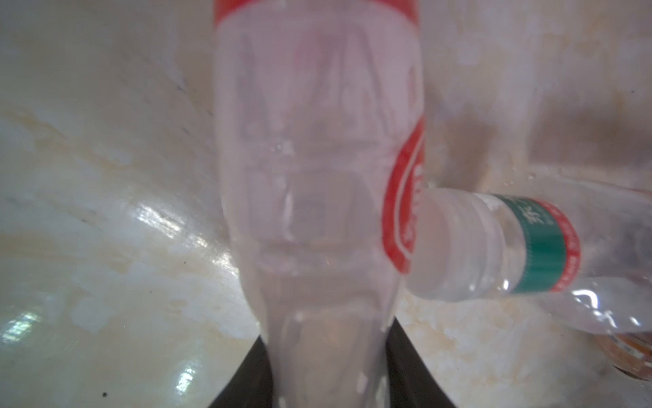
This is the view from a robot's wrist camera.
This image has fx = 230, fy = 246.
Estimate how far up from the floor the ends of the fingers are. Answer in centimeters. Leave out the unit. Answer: 2.5
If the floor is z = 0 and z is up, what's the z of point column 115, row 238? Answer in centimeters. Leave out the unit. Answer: 0.0
